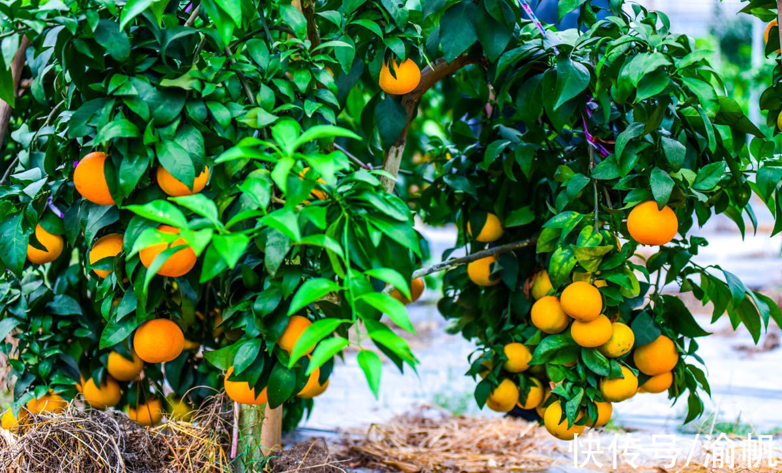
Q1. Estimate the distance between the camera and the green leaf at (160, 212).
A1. 3.9 ft

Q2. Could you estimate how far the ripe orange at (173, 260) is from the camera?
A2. 4.4 ft

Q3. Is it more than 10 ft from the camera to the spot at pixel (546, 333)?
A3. no

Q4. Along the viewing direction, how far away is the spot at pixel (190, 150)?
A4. 4.5 ft

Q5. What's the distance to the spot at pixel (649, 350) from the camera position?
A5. 5.9 ft

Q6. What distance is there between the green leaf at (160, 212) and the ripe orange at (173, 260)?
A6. 0.6 ft

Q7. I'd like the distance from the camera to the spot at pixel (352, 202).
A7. 4.3 ft

